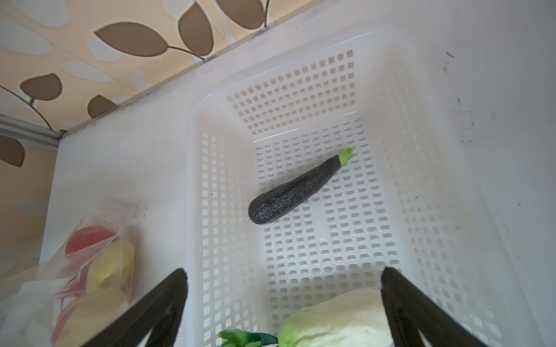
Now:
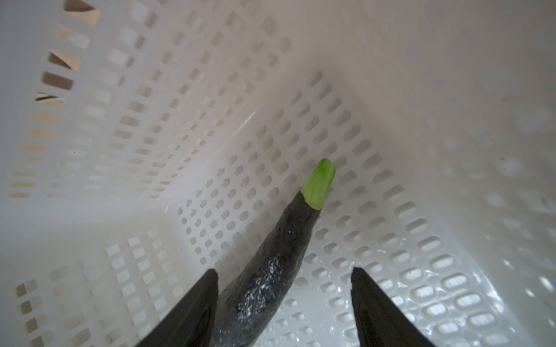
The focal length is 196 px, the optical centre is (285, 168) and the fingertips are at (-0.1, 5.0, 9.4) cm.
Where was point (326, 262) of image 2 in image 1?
[332, 193]
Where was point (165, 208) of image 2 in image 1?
[253, 141]
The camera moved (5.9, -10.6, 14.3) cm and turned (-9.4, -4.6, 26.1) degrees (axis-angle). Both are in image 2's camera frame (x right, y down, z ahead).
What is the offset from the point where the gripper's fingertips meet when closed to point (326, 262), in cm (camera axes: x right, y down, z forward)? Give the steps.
Match in image 1: (332, 193)
Lens distortion: small
With the camera's turn undone = (332, 193) rotated by (9.4, 4.6, -26.1) degrees = (348, 135)
Parallax in y = 135 − 262 = -127 px
Pixels from centre = 135 − 168 = -33 px
Depth = (focal length × move down − pixels from centre × move ahead) ÷ parallax = (196 × (-10.6) − (-33) × 14.3) ÷ (-127) = (-2077.6 − (-471.9)) ÷ (-127) = -1605.7 ÷ (-127) = 12.6 cm
Right of the camera ≈ 2.7 cm
Down from the camera ≈ 5.7 cm
From the fingertips = (right, down, depth) − fingertips = (2.7, 5.7, 12.6) − (-0.1, 5.0, 9.4) = (2.8, 0.7, 3.2) cm
Between the fingers? no
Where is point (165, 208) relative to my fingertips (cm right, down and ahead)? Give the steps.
Match in image 1: (253, 141)
Lens distortion: small
With the camera's turn undone = (253, 141) rotated by (9.4, 4.6, -26.1) degrees = (252, 123)
Parallax in x = 252 − 165 = 87 px
Pixels from centre = 252 − 285 = -33 px
Depth = (focal length × move right − pixels from centre × move ahead) ÷ parallax = (196 × 5.9 − (-33) × 14.3) ÷ 87 = (1156.4 − (-471.9)) ÷ 87 = 1628.3 ÷ 87 = 18.7 cm
Right of the camera ≈ -11.5 cm
Down from the camera ≈ 3.5 cm
From the fingertips = (right, down, depth) − fingertips = (-11.5, 3.5, 18.7) − (-0.1, 5.0, 9.4) = (-11.4, -1.5, 9.3) cm
Between the fingers? no
